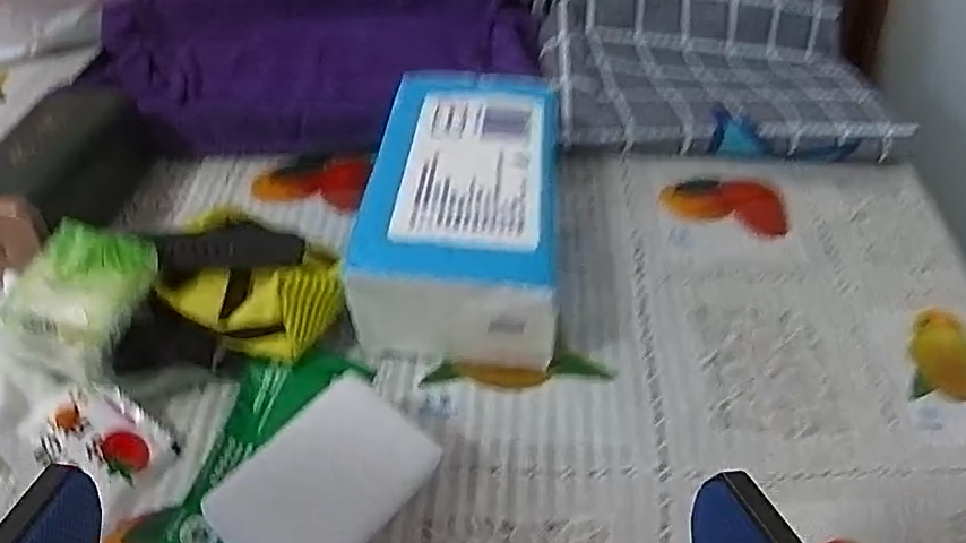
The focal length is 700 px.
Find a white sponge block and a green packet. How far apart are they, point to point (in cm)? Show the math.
White sponge block: pixel (335, 475), depth ≈ 24.4 cm
Green packet: pixel (272, 394), depth ≈ 29.7 cm
Gap across the image ≈ 3.8 cm
Depth gap = 29.7 − 24.4 = 5.3 cm
Total distance = √(gap across the image² + depth gap²) = √(3.8² + 5.3²) = 6.5 cm
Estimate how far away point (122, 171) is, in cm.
40.7
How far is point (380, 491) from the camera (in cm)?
24.4
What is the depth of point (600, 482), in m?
0.266
